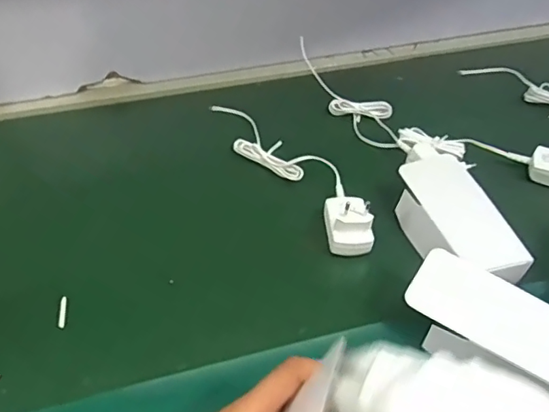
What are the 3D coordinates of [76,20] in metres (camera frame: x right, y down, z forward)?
(-0.238, -0.223, 0.627)

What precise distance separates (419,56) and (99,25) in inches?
17.42

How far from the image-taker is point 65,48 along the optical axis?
0.64m

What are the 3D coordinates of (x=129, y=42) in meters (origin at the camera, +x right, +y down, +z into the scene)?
(-0.184, -0.207, 0.661)

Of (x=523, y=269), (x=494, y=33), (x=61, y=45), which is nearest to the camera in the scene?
(x=523, y=269)

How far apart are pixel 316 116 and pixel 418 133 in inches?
5.07

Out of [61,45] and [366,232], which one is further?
[61,45]

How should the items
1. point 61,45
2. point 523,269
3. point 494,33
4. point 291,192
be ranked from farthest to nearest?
point 494,33
point 61,45
point 291,192
point 523,269

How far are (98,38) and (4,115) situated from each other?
0.508 feet

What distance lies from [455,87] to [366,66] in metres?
0.13

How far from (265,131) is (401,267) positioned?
23.9cm

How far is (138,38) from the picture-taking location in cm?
65.9

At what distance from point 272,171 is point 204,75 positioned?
0.648ft

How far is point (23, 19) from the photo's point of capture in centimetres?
60.7

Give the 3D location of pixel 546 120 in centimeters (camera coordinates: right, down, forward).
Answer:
(34.5, -10.9, 66.2)

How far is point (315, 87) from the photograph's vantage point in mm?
688

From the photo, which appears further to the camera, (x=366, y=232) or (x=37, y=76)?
(x=37, y=76)

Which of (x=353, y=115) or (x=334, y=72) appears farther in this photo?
(x=334, y=72)

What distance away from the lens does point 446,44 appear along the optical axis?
782mm

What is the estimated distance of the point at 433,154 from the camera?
21.59 inches

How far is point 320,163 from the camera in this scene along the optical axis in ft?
1.84

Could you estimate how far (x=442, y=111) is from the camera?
0.69 metres

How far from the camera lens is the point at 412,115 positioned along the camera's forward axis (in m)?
0.68
